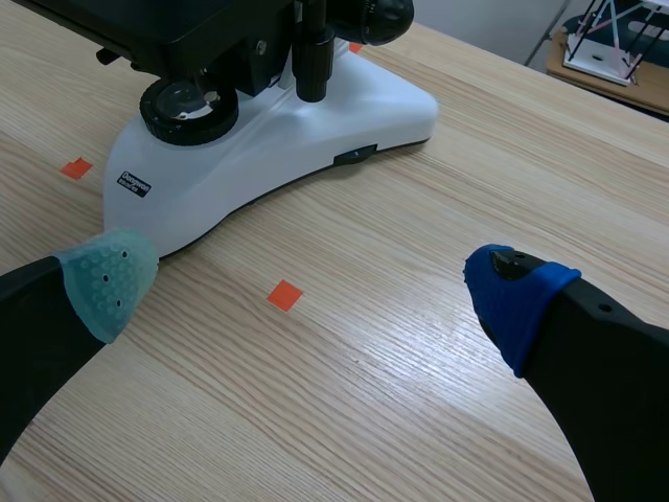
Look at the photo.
[request] Could you estimate how far the point at 628,127 is from the camera (cm)?
[reply] 43.2
[request] What's the spatial distance between the point at 502,454 and the stage knob at 313,61 (cm)? If something is missing from the image, reply "null".
[reply] 27.6
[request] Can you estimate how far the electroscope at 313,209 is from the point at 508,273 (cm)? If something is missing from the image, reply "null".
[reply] null
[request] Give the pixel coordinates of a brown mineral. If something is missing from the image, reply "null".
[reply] null
